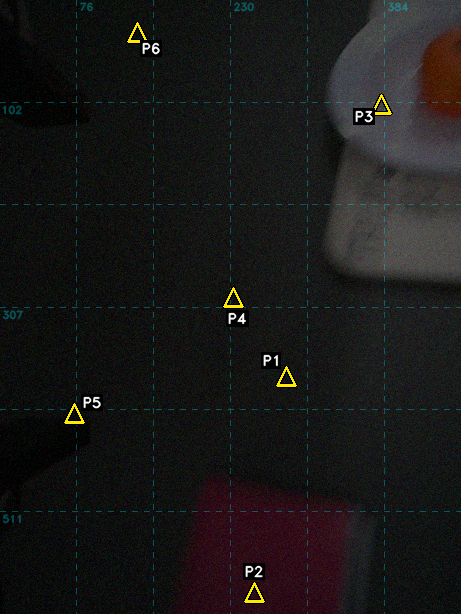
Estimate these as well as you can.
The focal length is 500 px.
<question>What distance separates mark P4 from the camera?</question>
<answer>Roughly 44.4cm.</answer>
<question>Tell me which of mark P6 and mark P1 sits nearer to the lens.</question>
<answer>mark P1</answer>
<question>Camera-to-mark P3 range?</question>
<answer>It's 47.0cm away.</answer>
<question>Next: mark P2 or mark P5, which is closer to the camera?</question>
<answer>That's mark P2.</answer>
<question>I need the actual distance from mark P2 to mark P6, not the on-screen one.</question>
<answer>That's roughly 65.5cm.</answer>
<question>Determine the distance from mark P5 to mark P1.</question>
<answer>It comes to 19.1cm.</answer>
